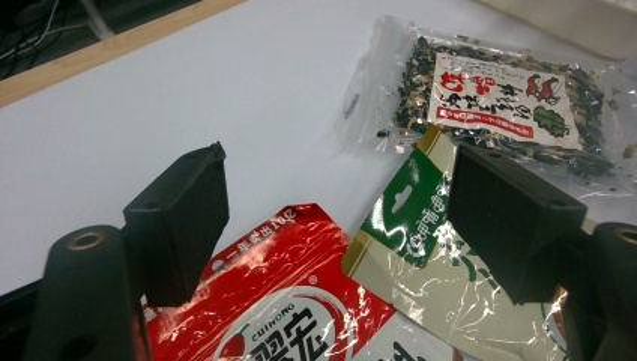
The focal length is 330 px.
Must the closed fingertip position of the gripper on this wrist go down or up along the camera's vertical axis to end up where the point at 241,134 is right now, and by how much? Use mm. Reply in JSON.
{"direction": "up", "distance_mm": 35}

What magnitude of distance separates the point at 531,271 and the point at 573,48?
0.40 metres

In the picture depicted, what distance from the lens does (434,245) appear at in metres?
0.21

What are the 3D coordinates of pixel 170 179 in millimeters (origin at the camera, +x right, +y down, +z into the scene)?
(-38, 0, 83)

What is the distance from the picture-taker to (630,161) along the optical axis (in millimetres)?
251

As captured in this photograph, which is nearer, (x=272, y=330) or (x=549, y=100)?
(x=272, y=330)

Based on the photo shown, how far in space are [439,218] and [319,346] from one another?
11.4 cm

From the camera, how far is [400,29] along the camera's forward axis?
35.6cm

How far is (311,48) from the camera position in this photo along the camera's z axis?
1.149 feet

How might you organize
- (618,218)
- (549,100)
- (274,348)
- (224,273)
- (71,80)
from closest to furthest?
(274,348) → (224,273) → (618,218) → (549,100) → (71,80)

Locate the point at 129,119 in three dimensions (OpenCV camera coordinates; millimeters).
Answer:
(-169, -55, 290)

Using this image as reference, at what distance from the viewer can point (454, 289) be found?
205 millimetres

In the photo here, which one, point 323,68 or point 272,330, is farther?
point 323,68

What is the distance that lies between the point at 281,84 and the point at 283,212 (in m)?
0.15

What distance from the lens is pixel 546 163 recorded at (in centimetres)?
24.5

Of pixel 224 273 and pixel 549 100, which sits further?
pixel 549 100

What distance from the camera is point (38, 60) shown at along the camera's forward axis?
140.9cm

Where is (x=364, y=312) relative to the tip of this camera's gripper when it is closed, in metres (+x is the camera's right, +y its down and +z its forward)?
(0.023, 0.083, 0.087)

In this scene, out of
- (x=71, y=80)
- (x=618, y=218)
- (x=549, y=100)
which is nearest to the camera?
(x=618, y=218)

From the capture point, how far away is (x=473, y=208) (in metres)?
0.10

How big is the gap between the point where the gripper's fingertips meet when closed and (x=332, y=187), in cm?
14.4

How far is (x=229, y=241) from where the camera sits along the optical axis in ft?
0.74

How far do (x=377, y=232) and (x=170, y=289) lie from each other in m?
0.15

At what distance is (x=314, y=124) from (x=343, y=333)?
0.17 m

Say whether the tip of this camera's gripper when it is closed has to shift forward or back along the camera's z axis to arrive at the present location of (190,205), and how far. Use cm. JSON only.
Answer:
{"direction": "back", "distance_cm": 2.8}

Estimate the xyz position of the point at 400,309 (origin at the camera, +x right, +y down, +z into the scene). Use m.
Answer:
(0.049, 0.077, 0.195)

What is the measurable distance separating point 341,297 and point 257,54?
0.26 metres
